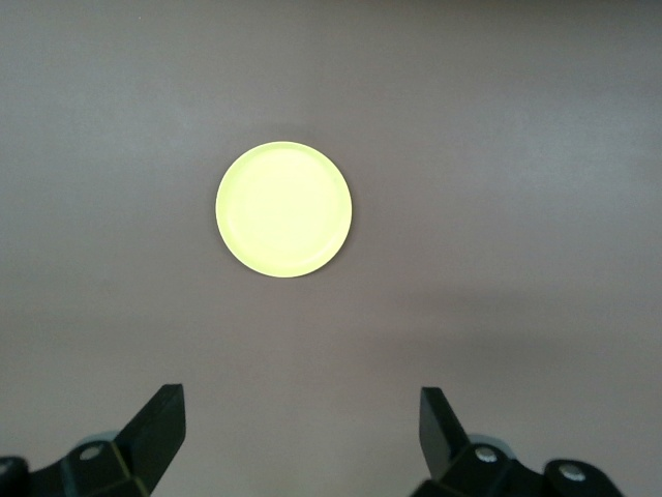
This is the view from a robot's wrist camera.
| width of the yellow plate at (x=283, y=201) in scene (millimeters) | 185 |
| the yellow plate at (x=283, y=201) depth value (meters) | 0.559 |
